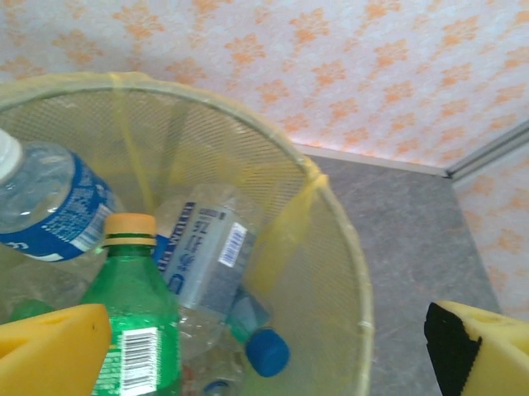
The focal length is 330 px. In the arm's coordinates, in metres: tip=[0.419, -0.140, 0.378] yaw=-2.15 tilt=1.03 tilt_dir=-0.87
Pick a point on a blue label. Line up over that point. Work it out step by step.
Blue label: at (70, 231)
Spot straight below the gripper: (181, 349)
Offset right in the picture ≈ -0.072 m
Offset up in the picture ≈ 0.058 m
Picture right, in the arm's axes = (cos(yaw), sin(yaw)) = (cos(-2.15), sin(-2.15)) = (-0.547, -0.837)
Picture up, in the arm's axes = (-sin(yaw), cos(yaw)) = (0.837, -0.547)
Move = offset right × picture right + offset up × picture up = -0.072 × (-0.547, -0.837) + 0.058 × (0.837, -0.547) = (0.088, 0.029) m
Target = tip + move = (0.419, -0.140) + (0.088, 0.029) = (0.507, -0.111) m
Distance to move = √(0.088² + 0.029²) = 0.093 m
Lined up already (within 0.02 m)? 0.093 ≥ 0.02, so no
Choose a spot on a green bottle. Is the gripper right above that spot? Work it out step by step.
Green bottle: at (142, 360)
Spot straight below the gripper: (181, 349)
Offset right in the picture ≈ -0.022 m
Offset up in the picture ≈ -0.007 m
Picture right, in the arm's axes = (cos(yaw), sin(yaw)) = (cos(-2.15), sin(-2.15)) = (-0.547, -0.837)
Picture up, in the arm's axes = (-sin(yaw), cos(yaw)) = (0.837, -0.547)
Move = offset right × picture right + offset up × picture up = -0.022 × (-0.547, -0.837) + (-0.007) × (0.837, -0.547) = (0.006, 0.022) m
Target = tip + move = (0.419, -0.140) + (0.006, 0.022) = (0.425, -0.118) m
Distance to move = √(0.006² + 0.022²) = 0.023 m
Lined up (within 0.02 m)? 0.023 ≥ 0.02, so no
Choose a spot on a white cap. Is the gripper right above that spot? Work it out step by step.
White cap: at (13, 146)
Spot straight below the gripper: (181, 349)
Offset right in the picture ≈ -0.100 m
Offset up in the picture ≈ 0.083 m
Picture right, in the arm's axes = (cos(yaw), sin(yaw)) = (cos(-2.15), sin(-2.15)) = (-0.547, -0.837)
Picture up, in the arm's axes = (-sin(yaw), cos(yaw)) = (0.837, -0.547)
Move = offset right × picture right + offset up × picture up = -0.100 × (-0.547, -0.837) + 0.083 × (0.837, -0.547) = (0.124, 0.038) m
Target = tip + move = (0.419, -0.140) + (0.124, 0.038) = (0.543, -0.102) m
Distance to move = √(0.124² + 0.038²) = 0.130 m
Lined up (within 0.02 m)? 0.130 ≥ 0.02, so no
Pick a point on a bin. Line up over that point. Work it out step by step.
Bin: at (154, 136)
Spot straight below the gripper: (181, 349)
Offset right in the picture ≈ -0.036 m
Offset up in the picture ≈ 0.147 m
Picture right, in the arm's axes = (cos(yaw), sin(yaw)) = (cos(-2.15), sin(-2.15)) = (-0.547, -0.837)
Picture up, in the arm's axes = (-sin(yaw), cos(yaw)) = (0.837, -0.547)
Move = offset right × picture right + offset up × picture up = -0.036 × (-0.547, -0.837) + 0.147 × (0.837, -0.547) = (0.143, -0.050) m
Target = tip + move = (0.419, -0.140) + (0.143, -0.050) = (0.562, -0.190) m
Distance to move = √(0.143² + (-0.050)²) = 0.151 m
Lined up already (within 0.02 m)? 0.151 ≥ 0.02, so no
